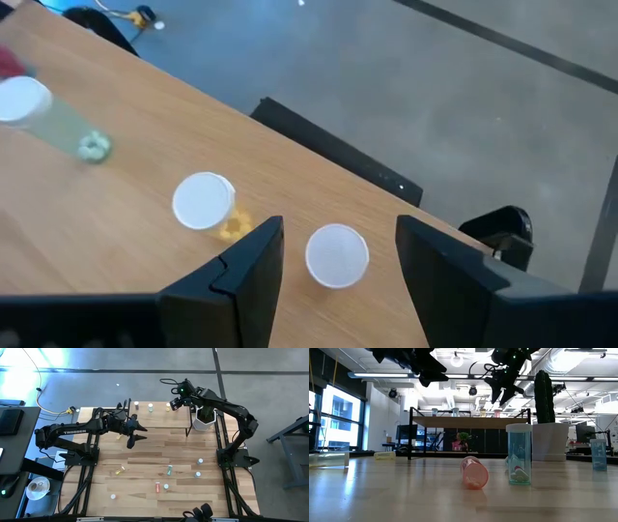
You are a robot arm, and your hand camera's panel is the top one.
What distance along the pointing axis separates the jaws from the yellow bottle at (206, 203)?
2.7 centimeters.
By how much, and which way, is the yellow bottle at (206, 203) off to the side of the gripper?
Left by 5.8 centimeters.
